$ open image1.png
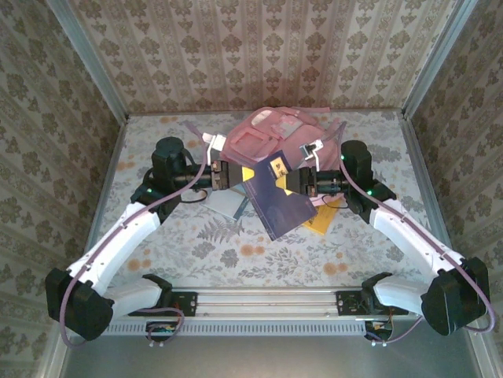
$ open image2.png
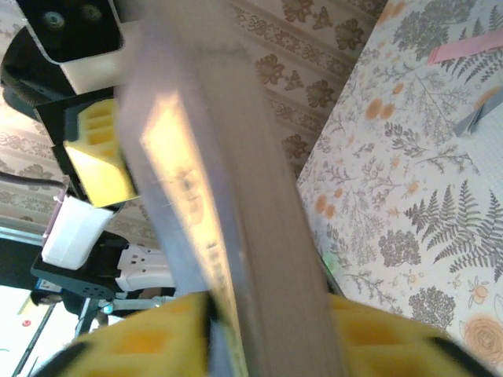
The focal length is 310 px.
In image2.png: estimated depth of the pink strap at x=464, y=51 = 40.3 centimetres.
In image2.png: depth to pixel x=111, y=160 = 12.8 centimetres.
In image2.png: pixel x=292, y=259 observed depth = 6.3 centimetres.
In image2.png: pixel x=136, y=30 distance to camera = 17.2 centimetres.
